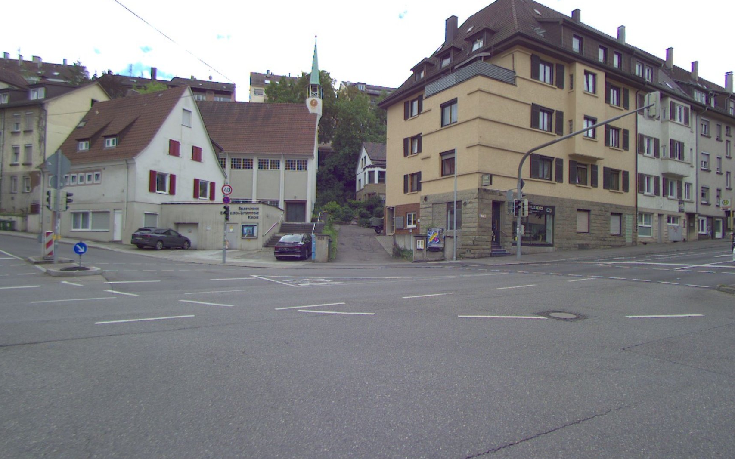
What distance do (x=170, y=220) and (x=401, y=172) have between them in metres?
19.0

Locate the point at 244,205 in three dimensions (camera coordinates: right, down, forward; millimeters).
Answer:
(-9131, -1711, 31321)

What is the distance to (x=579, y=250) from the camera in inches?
957

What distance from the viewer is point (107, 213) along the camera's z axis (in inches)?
1262

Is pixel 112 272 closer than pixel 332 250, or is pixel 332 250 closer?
pixel 112 272

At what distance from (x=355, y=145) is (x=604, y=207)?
128 feet

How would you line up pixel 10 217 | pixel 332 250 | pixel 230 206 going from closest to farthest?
1. pixel 332 250
2. pixel 230 206
3. pixel 10 217

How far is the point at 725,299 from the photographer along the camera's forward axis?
9.01m

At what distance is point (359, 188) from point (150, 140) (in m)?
31.6

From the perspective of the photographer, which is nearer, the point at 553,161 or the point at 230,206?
the point at 553,161

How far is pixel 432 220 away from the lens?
27207 millimetres

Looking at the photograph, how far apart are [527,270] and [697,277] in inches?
184

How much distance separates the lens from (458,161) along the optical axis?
997 inches

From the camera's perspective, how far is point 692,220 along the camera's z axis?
3778cm

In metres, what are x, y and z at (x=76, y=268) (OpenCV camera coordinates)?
(-9.68, 1.26, 13.96)

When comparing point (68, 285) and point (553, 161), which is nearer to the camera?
point (68, 285)

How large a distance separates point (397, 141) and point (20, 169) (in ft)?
116

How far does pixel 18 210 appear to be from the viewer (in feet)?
123

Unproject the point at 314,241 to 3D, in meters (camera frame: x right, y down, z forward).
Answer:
(-3.05, 0.67, 24.10)

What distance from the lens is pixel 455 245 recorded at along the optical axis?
25267 millimetres

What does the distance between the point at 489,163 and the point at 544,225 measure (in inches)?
257

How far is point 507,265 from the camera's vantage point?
1735cm

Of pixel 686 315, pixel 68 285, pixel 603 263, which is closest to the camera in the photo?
pixel 686 315
